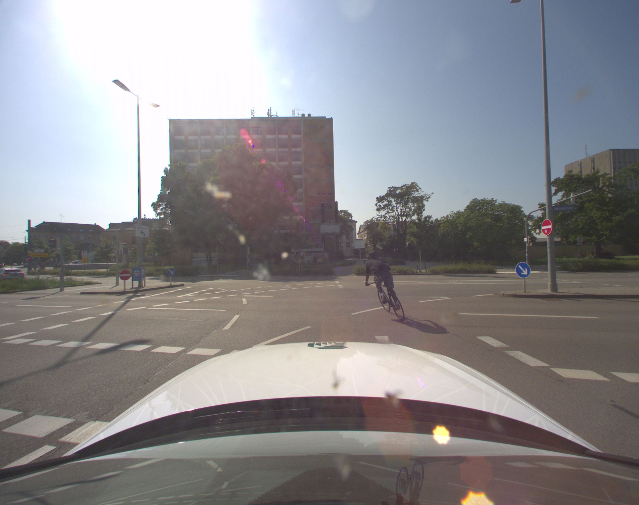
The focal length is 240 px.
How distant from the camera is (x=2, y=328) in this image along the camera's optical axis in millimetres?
5847

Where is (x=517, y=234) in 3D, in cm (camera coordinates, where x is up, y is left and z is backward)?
(178, -2044, -2528)

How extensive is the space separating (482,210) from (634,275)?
1321cm

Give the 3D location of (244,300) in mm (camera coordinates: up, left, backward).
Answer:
(-1885, 3026, -9141)

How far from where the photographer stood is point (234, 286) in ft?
49.7

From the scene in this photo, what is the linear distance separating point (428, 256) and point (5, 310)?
4182 cm

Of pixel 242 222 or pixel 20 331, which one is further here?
pixel 242 222

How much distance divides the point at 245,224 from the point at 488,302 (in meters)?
34.5

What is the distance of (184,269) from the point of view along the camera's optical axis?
29043mm

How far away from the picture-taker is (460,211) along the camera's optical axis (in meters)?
29.8

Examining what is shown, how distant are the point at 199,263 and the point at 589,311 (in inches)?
2158

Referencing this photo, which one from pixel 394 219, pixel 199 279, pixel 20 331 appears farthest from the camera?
pixel 394 219

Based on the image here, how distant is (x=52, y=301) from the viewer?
10.5 meters

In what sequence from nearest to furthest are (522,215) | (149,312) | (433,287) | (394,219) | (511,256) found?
(149,312) < (433,287) < (522,215) < (511,256) < (394,219)

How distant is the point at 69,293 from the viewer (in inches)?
527

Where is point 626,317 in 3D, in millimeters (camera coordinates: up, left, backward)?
(-1497, -6953, -5492)

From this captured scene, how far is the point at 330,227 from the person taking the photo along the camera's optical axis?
4151cm

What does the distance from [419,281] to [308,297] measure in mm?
9058

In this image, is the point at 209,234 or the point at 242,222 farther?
the point at 242,222

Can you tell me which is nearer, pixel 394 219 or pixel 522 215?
pixel 522 215

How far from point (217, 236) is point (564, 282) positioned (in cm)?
3624

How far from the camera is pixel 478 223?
25.5 m

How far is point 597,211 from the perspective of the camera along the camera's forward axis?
90.5 feet
